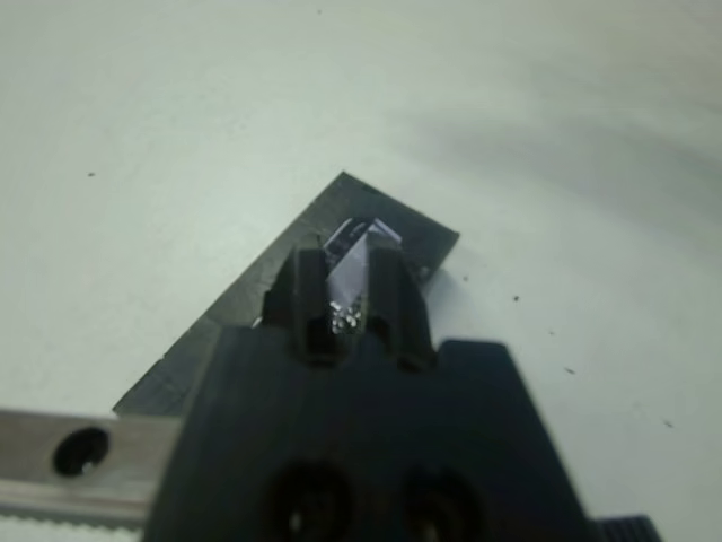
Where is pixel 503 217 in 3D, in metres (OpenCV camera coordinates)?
(0.079, -0.027, 0.162)

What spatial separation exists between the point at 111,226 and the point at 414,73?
0.20m

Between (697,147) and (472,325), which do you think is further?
(697,147)

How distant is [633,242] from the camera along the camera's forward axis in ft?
0.50

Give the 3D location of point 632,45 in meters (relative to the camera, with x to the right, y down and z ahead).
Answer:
(0.204, -0.159, 0.225)

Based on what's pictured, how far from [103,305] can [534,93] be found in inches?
10.43

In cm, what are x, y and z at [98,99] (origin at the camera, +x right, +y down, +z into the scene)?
(-16.0, -11.4, 21.7)

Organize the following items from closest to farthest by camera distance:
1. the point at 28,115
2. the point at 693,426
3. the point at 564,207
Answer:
the point at 693,426, the point at 564,207, the point at 28,115

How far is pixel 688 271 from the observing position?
0.467 feet

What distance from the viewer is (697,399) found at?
0.389 feet

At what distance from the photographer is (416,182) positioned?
17.5 centimetres

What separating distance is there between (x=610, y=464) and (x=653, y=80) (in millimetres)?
237

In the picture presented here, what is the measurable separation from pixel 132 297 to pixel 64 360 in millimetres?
36

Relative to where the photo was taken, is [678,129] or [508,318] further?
[678,129]

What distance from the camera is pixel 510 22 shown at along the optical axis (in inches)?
9.59

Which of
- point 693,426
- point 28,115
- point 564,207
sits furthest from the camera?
point 28,115

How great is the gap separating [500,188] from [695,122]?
0.14 meters

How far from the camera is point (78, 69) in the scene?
0.757 feet

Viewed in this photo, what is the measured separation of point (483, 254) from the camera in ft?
0.50

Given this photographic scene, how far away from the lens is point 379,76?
8.56 inches

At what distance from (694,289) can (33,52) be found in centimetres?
43.5

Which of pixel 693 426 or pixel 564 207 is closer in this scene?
pixel 693 426

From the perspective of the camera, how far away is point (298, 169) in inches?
7.20
